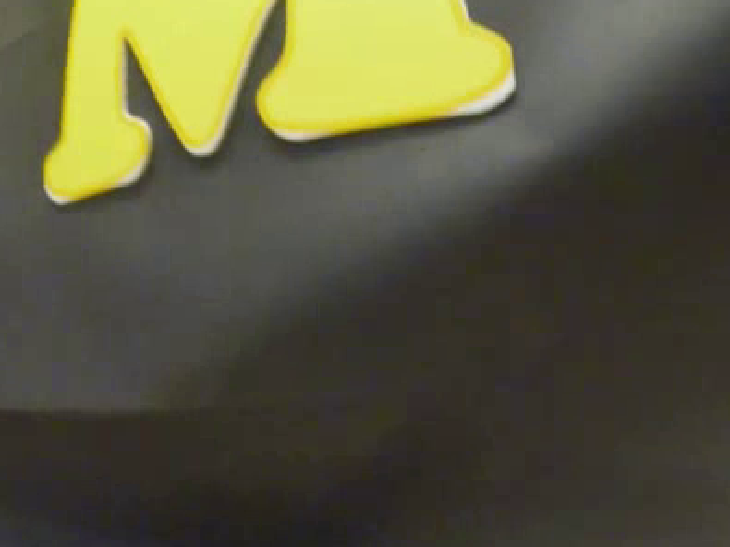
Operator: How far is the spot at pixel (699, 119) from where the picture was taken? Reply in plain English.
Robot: The depth of the spot at pixel (699, 119) is 26.8 cm.
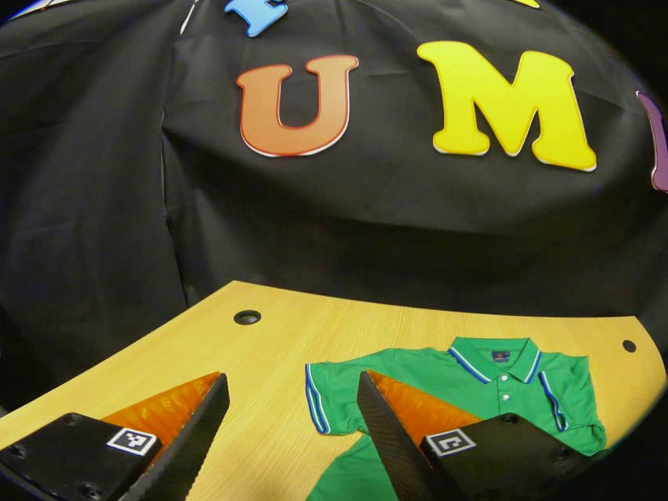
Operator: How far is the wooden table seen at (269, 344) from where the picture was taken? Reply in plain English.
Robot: The depth of the wooden table seen at (269, 344) is 38.0 cm.
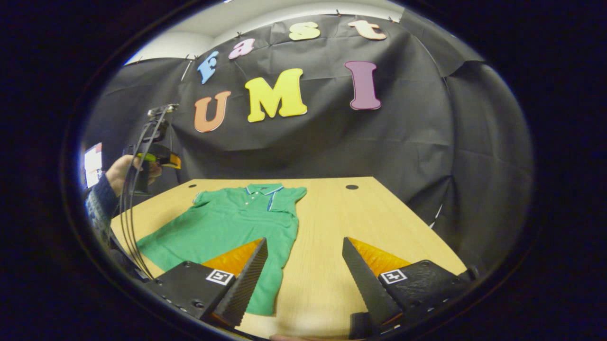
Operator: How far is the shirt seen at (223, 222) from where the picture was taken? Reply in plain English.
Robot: The depth of the shirt seen at (223, 222) is 37.5 cm.
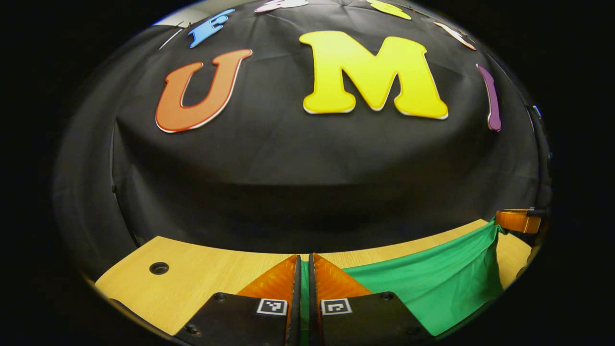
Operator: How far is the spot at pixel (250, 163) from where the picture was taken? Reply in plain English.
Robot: The depth of the spot at pixel (250, 163) is 25.1 cm.
